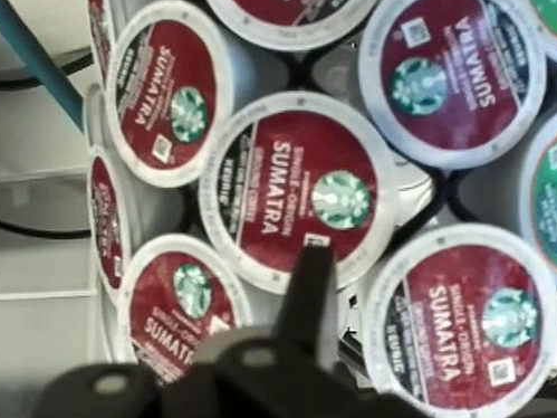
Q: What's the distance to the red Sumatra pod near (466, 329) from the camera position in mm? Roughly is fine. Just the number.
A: 192
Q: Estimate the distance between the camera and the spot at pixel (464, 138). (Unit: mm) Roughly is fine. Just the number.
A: 203
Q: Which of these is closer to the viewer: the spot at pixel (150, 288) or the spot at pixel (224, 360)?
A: spot at pixel (224, 360)
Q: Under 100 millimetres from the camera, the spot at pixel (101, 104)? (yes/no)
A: No
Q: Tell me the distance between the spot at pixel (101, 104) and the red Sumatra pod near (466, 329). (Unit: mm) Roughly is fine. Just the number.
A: 134
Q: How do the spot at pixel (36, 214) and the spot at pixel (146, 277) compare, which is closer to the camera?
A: spot at pixel (146, 277)
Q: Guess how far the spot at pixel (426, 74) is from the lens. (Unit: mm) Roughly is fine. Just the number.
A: 201
